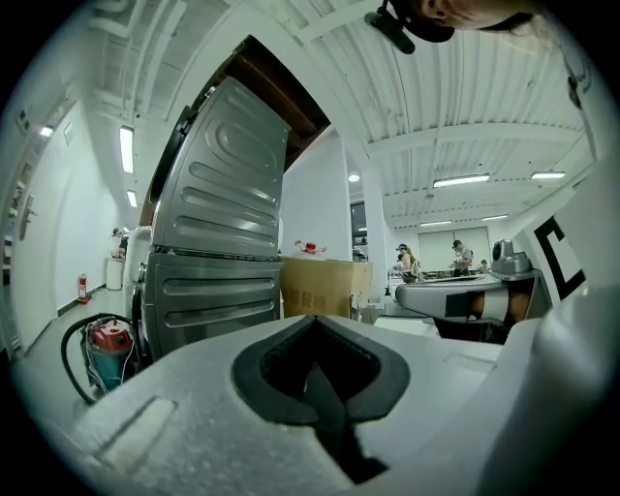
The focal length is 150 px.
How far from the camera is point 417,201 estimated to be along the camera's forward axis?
345.4 cm

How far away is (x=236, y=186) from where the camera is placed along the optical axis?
48.3cm

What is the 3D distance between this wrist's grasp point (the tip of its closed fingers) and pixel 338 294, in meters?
0.64

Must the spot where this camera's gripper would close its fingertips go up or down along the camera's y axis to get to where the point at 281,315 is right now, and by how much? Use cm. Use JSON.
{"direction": "down", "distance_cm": 27.4}

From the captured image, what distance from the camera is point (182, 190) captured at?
0.33 meters

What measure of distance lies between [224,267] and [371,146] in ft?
7.69

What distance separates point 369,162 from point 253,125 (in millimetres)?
1890

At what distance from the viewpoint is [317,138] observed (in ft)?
4.87

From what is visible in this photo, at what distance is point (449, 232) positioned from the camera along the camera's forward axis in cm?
434.0

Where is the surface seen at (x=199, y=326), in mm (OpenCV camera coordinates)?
(-339, 246, 339)

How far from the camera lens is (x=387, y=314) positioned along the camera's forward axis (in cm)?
73.5

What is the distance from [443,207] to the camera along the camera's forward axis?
362.9cm

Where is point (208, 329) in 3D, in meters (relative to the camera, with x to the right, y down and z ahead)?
(-0.323, 0.265, 0.362)

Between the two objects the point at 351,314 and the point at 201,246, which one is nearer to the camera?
the point at 201,246

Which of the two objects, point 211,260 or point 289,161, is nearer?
point 211,260

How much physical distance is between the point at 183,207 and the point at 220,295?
29.2 centimetres

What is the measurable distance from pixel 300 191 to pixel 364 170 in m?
1.20

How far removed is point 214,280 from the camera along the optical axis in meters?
0.40

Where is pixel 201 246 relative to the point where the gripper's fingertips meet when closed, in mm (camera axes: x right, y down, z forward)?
(-339, -49, 268)

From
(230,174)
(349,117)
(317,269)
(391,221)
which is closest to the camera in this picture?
(230,174)

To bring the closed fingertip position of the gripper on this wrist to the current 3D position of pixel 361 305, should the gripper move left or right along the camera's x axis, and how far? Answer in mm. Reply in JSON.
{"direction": "right", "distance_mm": 220}

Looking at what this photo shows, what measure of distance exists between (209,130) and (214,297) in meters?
0.58

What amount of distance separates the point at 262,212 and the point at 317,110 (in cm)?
153.5

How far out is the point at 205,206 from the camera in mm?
389

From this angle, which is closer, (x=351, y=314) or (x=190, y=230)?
(x=190, y=230)

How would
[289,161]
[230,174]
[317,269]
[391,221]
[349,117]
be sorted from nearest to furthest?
[230,174] < [317,269] < [349,117] < [289,161] < [391,221]

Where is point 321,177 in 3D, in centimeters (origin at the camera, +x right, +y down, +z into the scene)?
(9.5, -74.5, 153.1)
